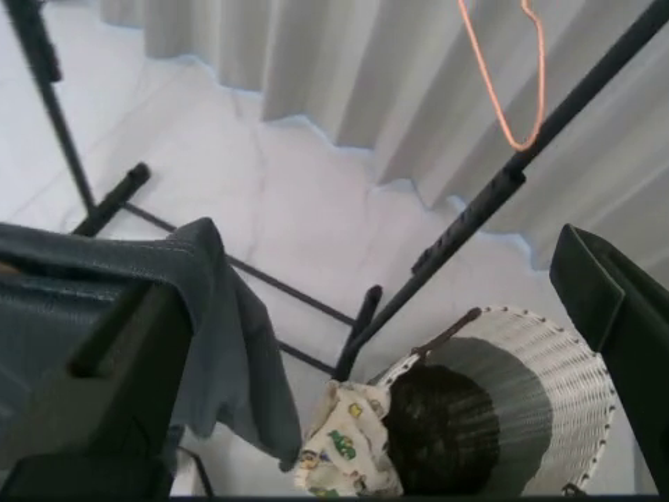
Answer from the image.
* **the surface at [450, 120] distance to camera:** 1.2 meters
* **the surface at [114, 151] observed depth:** 1.3 meters
* **viewer distance to the surface at [211, 187]:** 1.3 meters
* **estimated depth of the surface at [294, 106]:** 1.4 meters
* **the surface at [173, 138] camera range:** 1.3 meters
* **the surface at [471, 85] depth (from camera):** 1.1 meters
